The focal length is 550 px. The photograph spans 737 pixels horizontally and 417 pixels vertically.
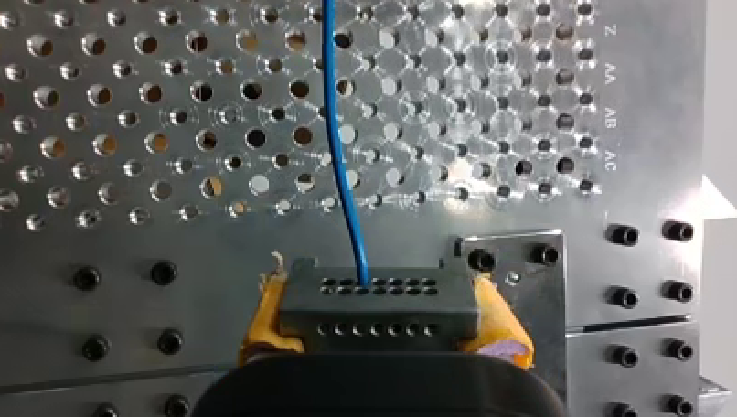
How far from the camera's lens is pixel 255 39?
0.761 ft

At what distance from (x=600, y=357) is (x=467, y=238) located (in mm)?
92

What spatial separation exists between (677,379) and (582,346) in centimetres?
5.6

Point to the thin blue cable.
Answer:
(337, 141)

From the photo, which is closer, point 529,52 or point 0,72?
point 0,72

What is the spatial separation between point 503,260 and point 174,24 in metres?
0.17

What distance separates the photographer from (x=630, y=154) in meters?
0.26

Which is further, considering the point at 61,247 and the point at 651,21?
the point at 651,21

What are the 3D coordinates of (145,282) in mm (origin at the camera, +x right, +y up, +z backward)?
(-95, -31, -234)

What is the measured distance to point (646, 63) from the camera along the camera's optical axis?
25.8cm

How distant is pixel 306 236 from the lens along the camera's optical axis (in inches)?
9.53

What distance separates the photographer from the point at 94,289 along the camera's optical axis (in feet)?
0.76

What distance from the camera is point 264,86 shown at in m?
0.23

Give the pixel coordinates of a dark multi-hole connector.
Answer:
(379, 289)

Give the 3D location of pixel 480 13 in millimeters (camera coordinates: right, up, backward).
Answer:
(49, 85, -244)

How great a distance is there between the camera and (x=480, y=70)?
0.25 m

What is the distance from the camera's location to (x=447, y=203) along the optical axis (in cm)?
25.0

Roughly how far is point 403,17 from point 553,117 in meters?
0.08
